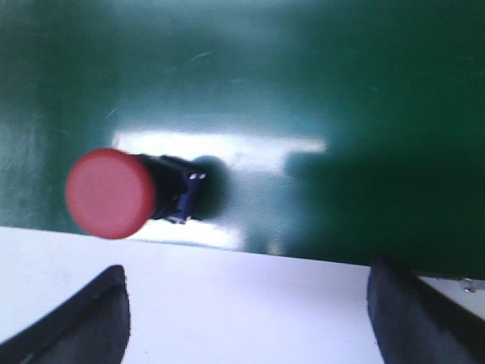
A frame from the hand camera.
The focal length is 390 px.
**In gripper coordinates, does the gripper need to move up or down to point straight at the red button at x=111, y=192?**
up

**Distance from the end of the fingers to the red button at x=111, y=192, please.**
54 mm

